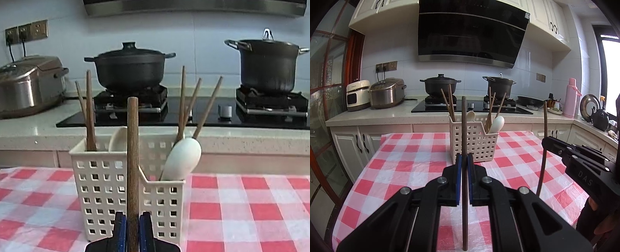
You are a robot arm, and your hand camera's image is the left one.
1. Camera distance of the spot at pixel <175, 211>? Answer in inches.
13.4 inches or so.
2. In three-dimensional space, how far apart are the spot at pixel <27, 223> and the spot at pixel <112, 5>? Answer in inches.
It comes to 35.0 inches.
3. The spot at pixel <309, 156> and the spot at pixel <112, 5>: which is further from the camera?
The spot at pixel <112, 5> is the more distant one.
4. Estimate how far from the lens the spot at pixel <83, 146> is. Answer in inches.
Estimated at 14.7 inches.
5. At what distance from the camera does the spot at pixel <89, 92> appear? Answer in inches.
The camera is 15.7 inches from the spot at pixel <89, 92>.
